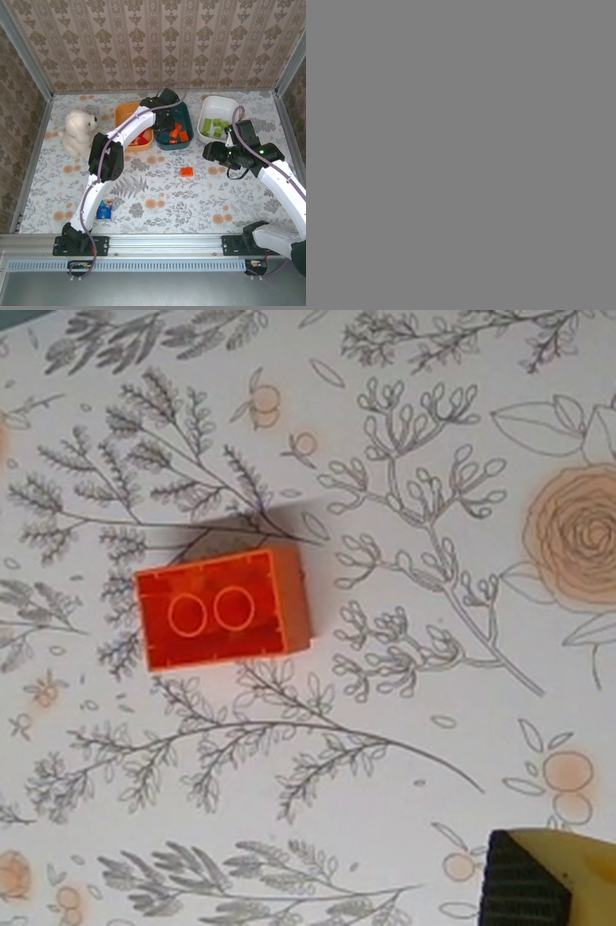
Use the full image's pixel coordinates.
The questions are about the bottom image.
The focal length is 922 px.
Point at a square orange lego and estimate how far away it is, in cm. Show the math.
Location: (224, 609)
Edges: (142, 623), (304, 596)
Size in the image = √((304 − 142)² + (623 − 596)²) = 164 px
Real size ≈ 5.2 cm
Depth = focal length × real size ÷ size in the image = 922 × 5.2 ÷ 164 = 29.2 cm
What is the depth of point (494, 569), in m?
0.261
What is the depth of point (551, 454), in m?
0.254
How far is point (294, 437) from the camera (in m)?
0.290
